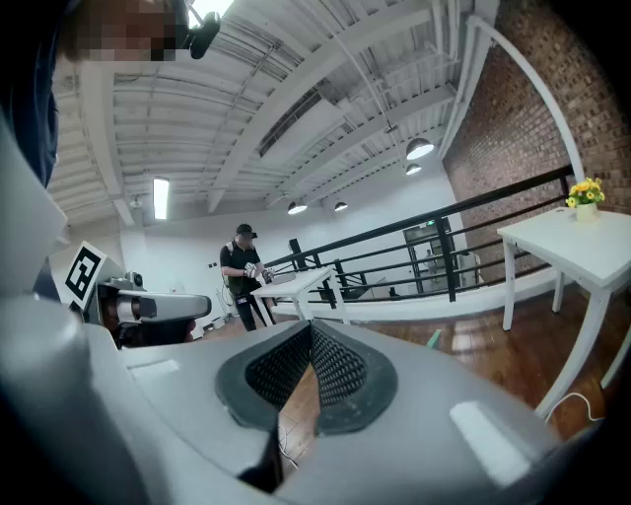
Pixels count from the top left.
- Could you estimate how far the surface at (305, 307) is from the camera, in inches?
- Roughly 41.5 inches from the viewpoint.
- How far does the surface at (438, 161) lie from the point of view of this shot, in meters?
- About 4.128 meters.
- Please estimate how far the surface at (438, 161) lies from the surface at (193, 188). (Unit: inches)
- Best guess: 301.6 inches.
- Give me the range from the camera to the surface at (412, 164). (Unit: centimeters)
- 384.3 centimeters.
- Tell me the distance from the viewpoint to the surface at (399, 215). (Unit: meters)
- Maybe 5.440 meters.
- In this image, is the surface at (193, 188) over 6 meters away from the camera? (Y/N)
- N.
